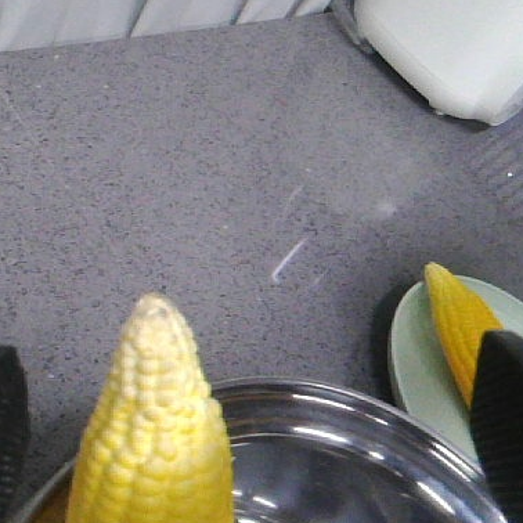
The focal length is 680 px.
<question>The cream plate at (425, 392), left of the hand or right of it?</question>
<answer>right</answer>
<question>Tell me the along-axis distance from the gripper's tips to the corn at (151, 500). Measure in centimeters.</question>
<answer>2.1</answer>
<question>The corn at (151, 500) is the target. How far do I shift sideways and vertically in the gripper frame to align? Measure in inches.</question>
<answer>left by 0.9 / down by 1.9</answer>
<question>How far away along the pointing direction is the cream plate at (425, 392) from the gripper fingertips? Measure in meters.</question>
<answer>0.274</answer>
